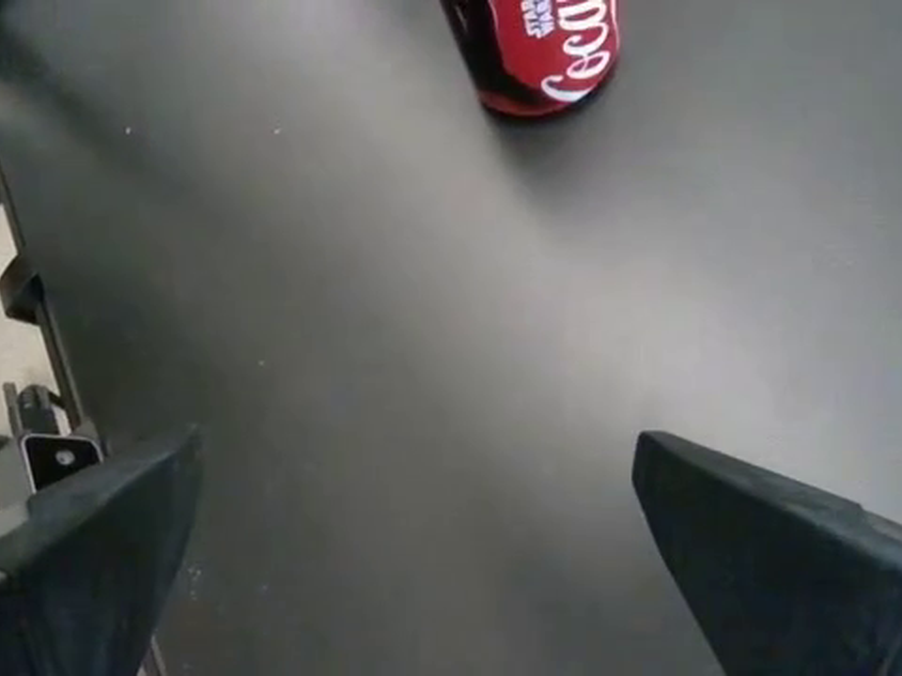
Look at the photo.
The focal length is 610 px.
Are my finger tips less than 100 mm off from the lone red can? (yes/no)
no
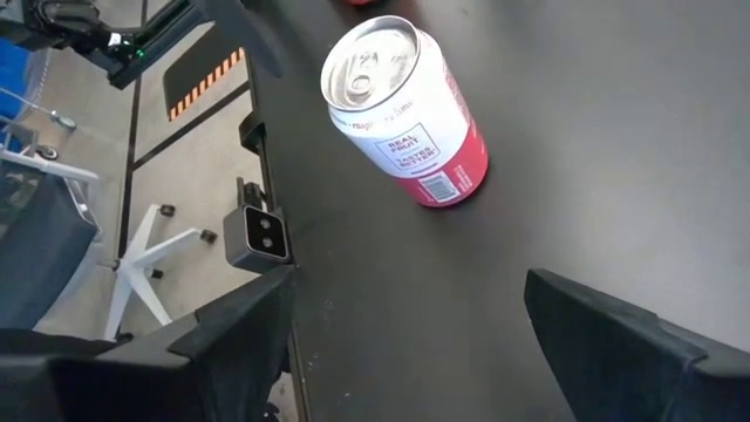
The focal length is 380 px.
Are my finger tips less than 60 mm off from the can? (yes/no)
no
